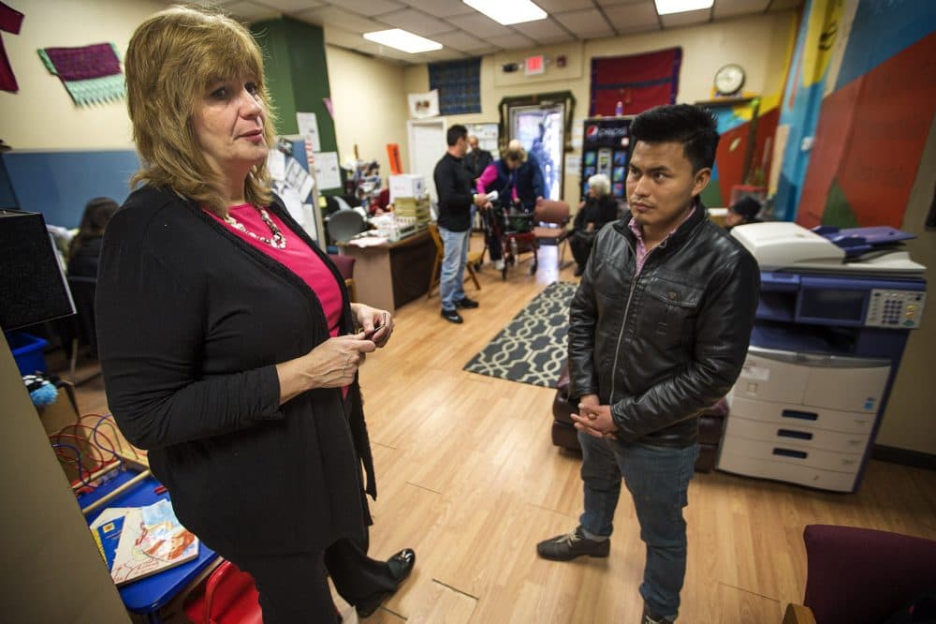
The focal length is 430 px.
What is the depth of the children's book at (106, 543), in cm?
143.4
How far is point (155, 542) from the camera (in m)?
1.390
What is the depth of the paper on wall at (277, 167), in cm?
397.1
